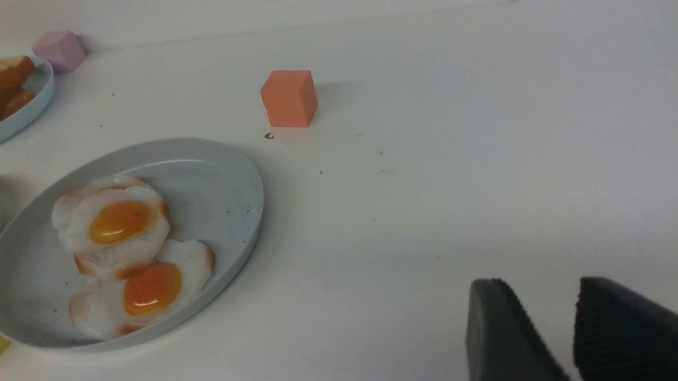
Which has more distance from the camera: the surface at (369,298) or the surface at (633,88)?
The surface at (633,88).

Let me know the depth of the surface at (654,238). [meters]
About 0.272 metres.

Looking at this photo, what's the depth of the surface at (595,102) in meters?
About 0.370 metres.

What's the depth of the surface at (559,131) in this frame in meters?
About 0.352 metres.

Give the depth of the surface at (496,164) relative to the camera. [meters]
About 0.337 metres.

Camera distance of the surface at (56,308) in meters?
About 0.297 metres.

Estimate how far the surface at (595,102) lies from the surface at (56,308) in the physical scene. [meters]
About 0.402 metres.

What is the true 3D distance from the surface at (654,238) to the surface at (369,298) in meters?
About 0.164 metres.

